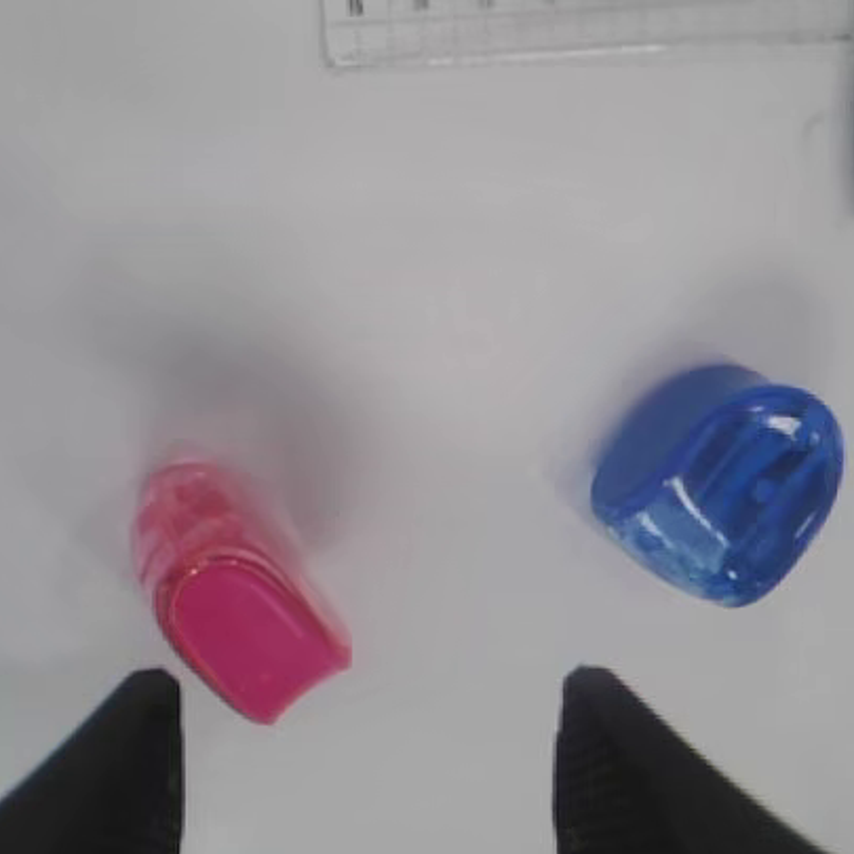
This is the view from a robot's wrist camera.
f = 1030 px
Counting pixel columns from the left edge, does the pink pencil sharpener near 241,612 come after the middle column? No.
If you counted objects on each side of the photo's vertical midline, which side's count, left or right, would leave out the pink pencil sharpener near 241,612? Right.
Which way should the blue pencil sharpener near 715,486 slide to get closer to the centre of the photo, left or right? Left.
The blue pencil sharpener near 715,486 never gets reached by a sideways scan starting at the image centre if the scan goes which way, right or left? Left.
